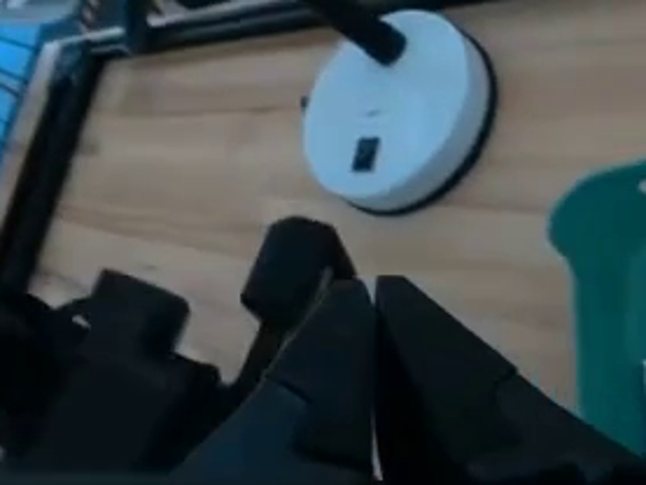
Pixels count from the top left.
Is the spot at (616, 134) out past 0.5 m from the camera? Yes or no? No.
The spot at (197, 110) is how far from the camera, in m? About 0.641 m.
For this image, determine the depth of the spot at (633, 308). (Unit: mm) About 348 mm.
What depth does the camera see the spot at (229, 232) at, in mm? About 563 mm.
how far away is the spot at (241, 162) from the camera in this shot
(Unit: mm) About 579 mm.
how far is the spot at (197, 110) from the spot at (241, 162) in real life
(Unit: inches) About 3.6 in.
